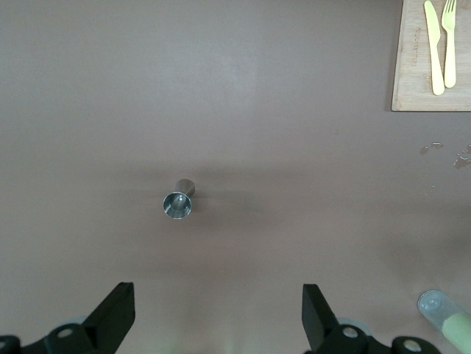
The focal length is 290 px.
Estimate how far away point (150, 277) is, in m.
0.638
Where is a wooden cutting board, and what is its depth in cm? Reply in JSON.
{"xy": [413, 95], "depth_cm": 55.8}
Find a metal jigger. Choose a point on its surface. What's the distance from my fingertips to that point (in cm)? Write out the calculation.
Where the fingertips would meet: pixel (219, 288), depth ≈ 16.4 cm
Metal jigger: pixel (177, 203), depth ≈ 50.2 cm
Forward = object depth - fingertip depth = 50.2 - 16.4 = 33.8 cm
Right of the fingertips ≈ -9.5 cm
Down from the fingertips ≈ -2.2 cm
Total distance = √(forward² + right² + down²) = √(33.8² + (-9.5)² + (-2.2)²) = 35.2 cm
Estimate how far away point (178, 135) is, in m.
0.566
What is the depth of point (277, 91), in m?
0.557
